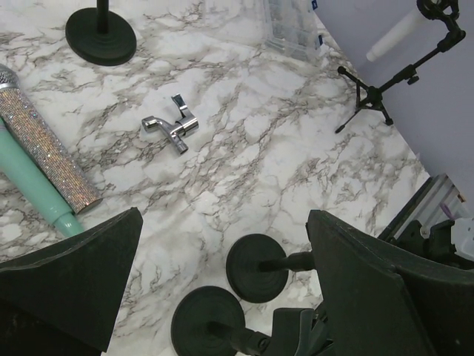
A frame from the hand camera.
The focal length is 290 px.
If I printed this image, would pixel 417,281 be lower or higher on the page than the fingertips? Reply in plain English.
In the image, pixel 417,281 appears lower than the fingertips.
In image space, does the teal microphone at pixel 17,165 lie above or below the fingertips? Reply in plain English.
In the picture, the teal microphone at pixel 17,165 is above the fingertips.
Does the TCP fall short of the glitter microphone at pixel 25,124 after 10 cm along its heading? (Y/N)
Y.
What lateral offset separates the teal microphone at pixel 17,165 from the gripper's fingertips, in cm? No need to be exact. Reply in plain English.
Measured left/right from the fingertips, the teal microphone at pixel 17,165 sits 27 cm left.
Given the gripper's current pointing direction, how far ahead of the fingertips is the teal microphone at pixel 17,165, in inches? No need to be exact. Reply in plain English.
The teal microphone at pixel 17,165 lies ahead of the gripper tips, along the gripper axis, by 7 in.
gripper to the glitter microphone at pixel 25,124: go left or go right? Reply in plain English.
The side of the gripper that the glitter microphone at pixel 25,124 is on is the left.
